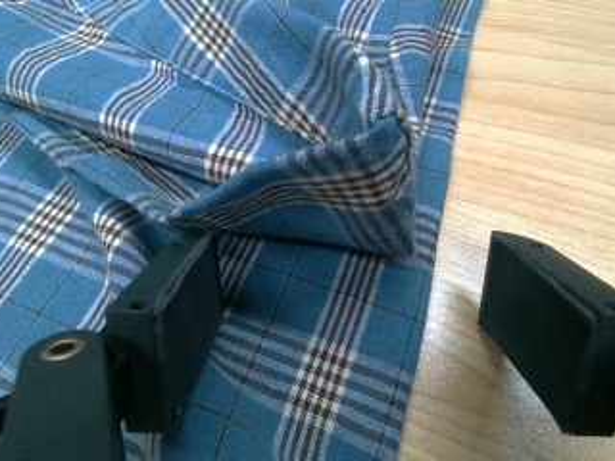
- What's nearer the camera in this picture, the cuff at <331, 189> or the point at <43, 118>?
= cuff at <331, 189>
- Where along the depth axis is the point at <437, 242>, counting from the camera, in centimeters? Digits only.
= 11.4
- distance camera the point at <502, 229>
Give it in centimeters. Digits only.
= 11.7
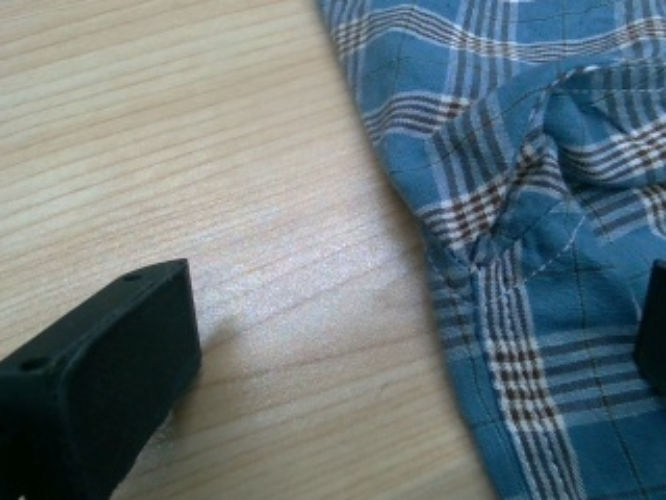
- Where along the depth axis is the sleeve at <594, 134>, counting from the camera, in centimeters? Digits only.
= 10.5
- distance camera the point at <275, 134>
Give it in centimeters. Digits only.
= 12.6
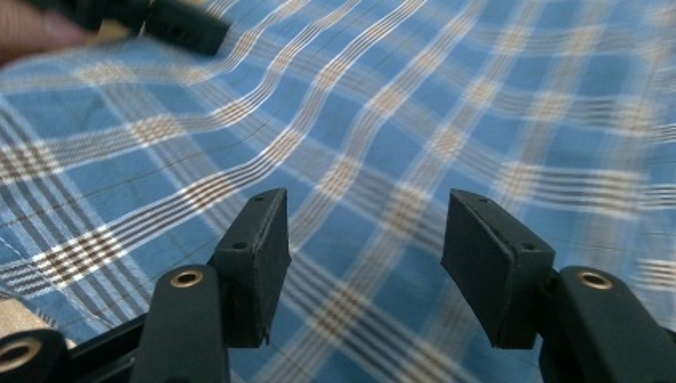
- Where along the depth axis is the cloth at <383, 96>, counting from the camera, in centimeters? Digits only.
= 19.1
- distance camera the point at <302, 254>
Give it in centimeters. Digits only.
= 14.2
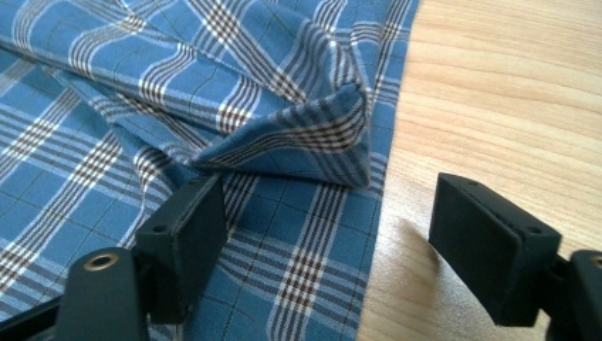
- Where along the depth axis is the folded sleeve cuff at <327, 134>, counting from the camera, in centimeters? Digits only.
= 7.2
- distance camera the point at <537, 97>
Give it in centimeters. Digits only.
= 14.1
